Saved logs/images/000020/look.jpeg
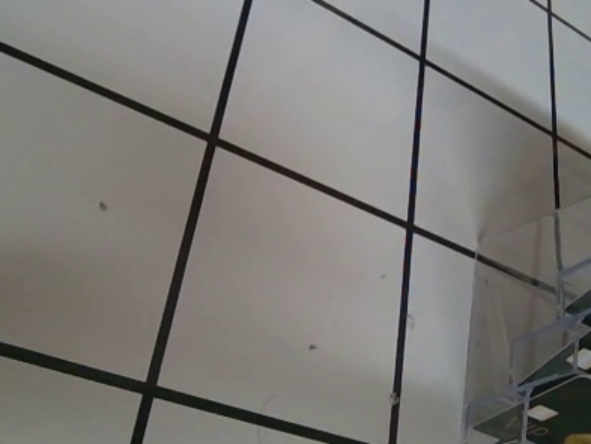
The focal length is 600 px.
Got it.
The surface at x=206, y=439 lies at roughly 194 mm from the camera.
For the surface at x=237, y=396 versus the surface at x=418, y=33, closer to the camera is the surface at x=237, y=396.
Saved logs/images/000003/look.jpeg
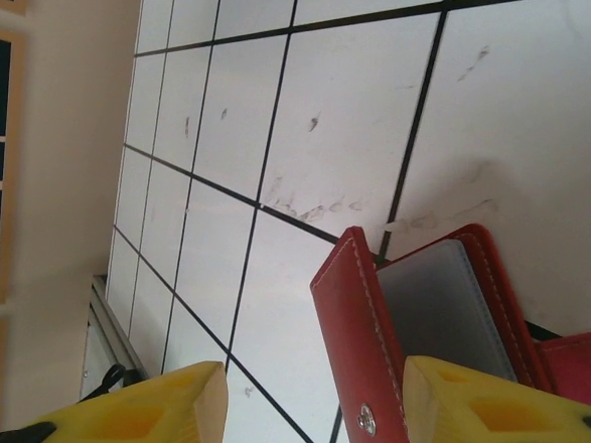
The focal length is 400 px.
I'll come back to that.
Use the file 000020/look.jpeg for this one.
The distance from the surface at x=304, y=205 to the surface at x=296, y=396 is 78 mm.
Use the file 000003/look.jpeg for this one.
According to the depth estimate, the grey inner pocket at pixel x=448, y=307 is 130 mm from the camera.
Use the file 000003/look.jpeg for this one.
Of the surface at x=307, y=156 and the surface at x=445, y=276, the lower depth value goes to the surface at x=445, y=276.
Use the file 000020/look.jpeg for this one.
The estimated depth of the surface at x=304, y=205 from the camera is 249 mm.
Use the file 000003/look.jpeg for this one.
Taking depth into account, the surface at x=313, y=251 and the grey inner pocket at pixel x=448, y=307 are 82 mm apart.
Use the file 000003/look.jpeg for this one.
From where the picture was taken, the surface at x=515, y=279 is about 122 mm away.
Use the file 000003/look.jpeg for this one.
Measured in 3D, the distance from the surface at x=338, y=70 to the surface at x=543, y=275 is 128 mm.
